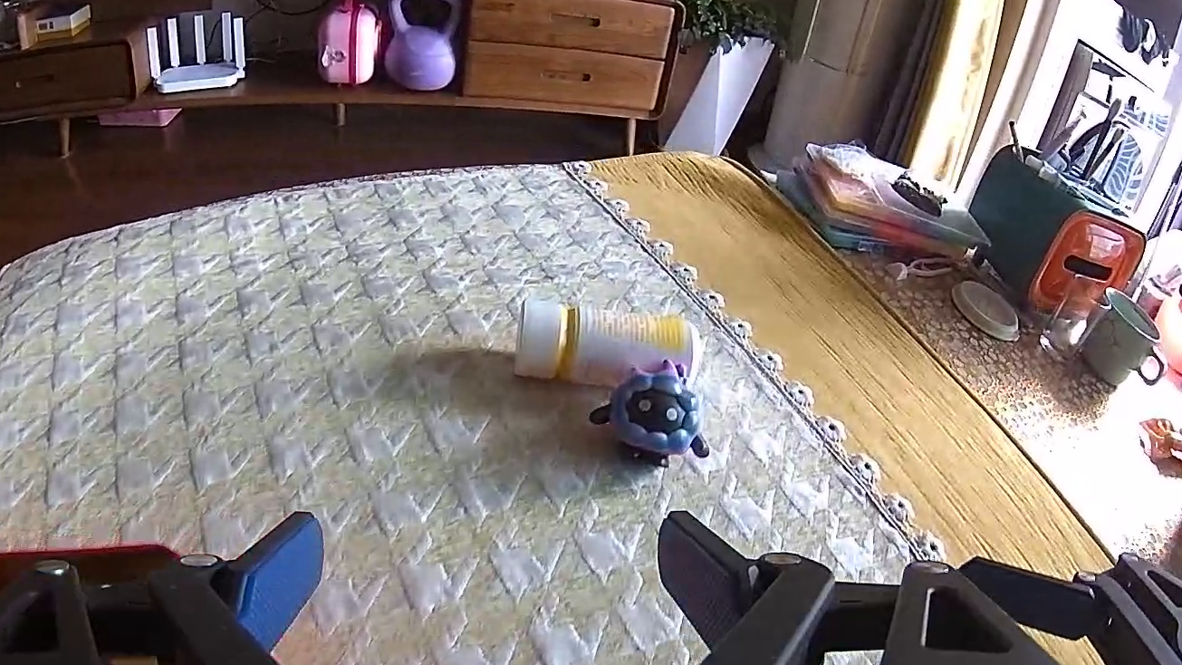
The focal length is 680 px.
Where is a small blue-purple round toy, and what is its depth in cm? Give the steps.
Position in the image: (652, 413)
Edge pixels: (619, 444), (700, 396)
Span in the image = √((700 - 619)² + (444 - 396)²) = 94 px
Actual span ≈ 4.9 cm
Distance = focal length · actual span / span in the image = 680 · 4.9 / 94 = 35.4 cm
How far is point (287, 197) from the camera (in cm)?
52.4
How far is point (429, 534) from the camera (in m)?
0.318
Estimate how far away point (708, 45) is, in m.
1.496
